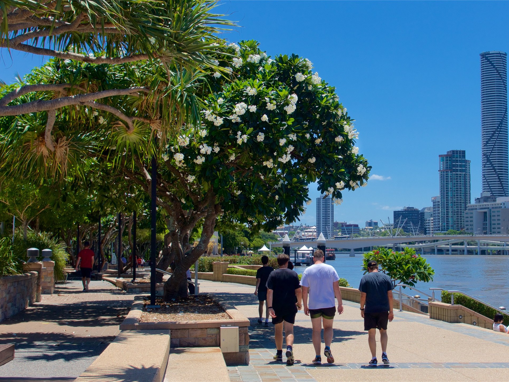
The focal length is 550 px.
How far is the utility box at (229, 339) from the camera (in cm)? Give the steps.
Endpoints: (229, 326), (229, 352)
True size ≈ 38.5 cm
Size in pixels = 352 - 326 = 26 px
Depth = focal length · true size / size in pixels = 550 · 38.5 / 26 = 814.4 cm
